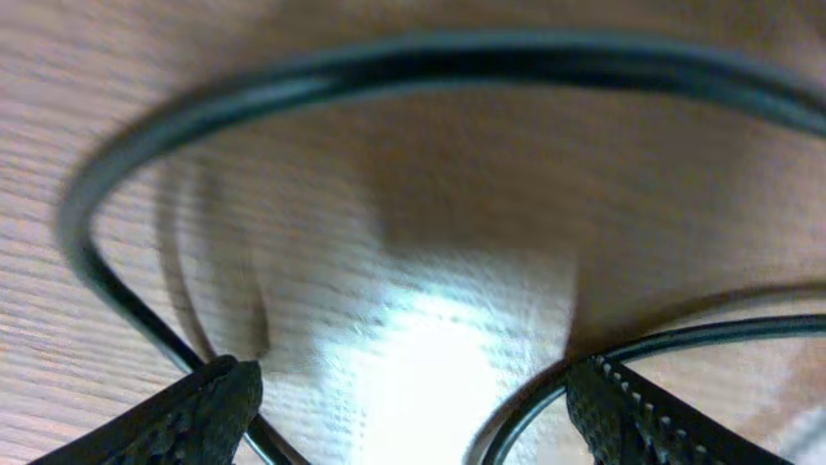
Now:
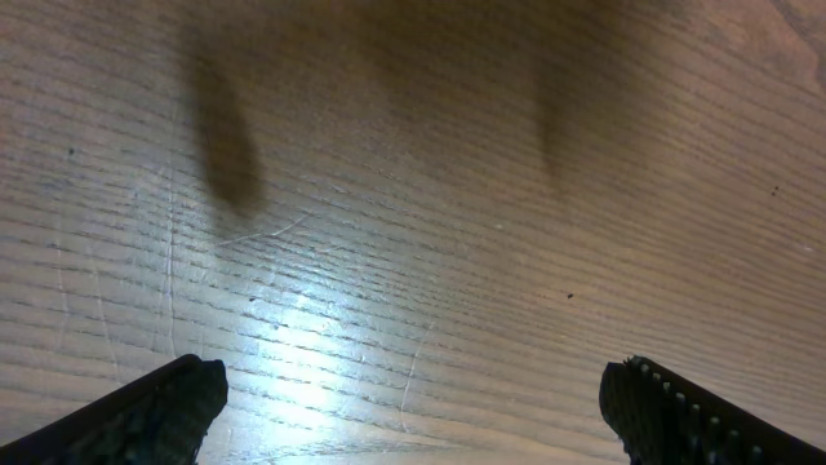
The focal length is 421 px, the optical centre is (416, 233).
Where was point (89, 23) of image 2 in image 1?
[274, 232]
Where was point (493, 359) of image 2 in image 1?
out of view
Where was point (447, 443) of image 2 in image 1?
out of view
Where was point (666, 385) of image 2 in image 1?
on the gripper
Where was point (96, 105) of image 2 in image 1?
[282, 312]
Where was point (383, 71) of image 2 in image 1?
[628, 245]
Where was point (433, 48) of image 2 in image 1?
[702, 208]
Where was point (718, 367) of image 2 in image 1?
out of view
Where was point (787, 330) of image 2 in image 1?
out of view
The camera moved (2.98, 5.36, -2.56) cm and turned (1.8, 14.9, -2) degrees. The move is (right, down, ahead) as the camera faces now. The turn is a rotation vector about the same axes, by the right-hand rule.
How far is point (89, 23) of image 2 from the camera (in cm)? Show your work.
In image 1: (274, 232)
Lens distortion: small
Without the rotation = (274, 232) rotated by (-1.8, -14.9, 2) degrees = (137, 238)
Parallax in y = 238 − 23 = 215 px
Pixels from centre = 238 − 233 = 5 px
Depth = (focal length × move down − pixels from centre × move ahead) / parallax = (421 × 5.36 − 5 × (-2.56)) / 215 = (2256.56 − (-12.8)) / 215 = 2269.36 / 215 = 10.6 cm
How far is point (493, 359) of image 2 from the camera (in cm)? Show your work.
In image 1: out of view, so can't triangulate
Depth by eye ≈ 16.7 cm
